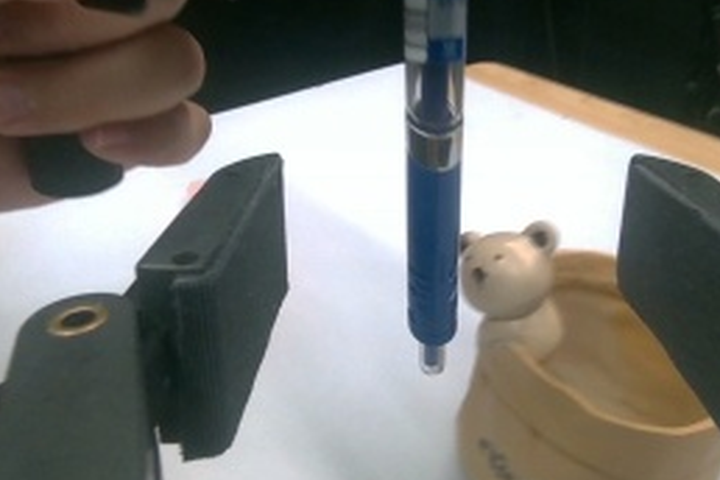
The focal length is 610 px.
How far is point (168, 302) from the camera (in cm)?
6.7
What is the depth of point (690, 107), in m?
1.75
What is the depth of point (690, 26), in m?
1.46
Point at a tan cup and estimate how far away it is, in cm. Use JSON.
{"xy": [587, 420], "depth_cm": 15.4}
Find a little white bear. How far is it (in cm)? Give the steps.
Position in the image: (503, 272)
Endpoints: (507, 231), (514, 340)
Size in the image = sqrt((514 - 507)^2 + (340 - 231)^2) = 109 px
Actual size: about 3.1 cm
Distance from the camera = focal length * actual size / size in the image = 610 * 3.1 / 109 = 17.3 cm
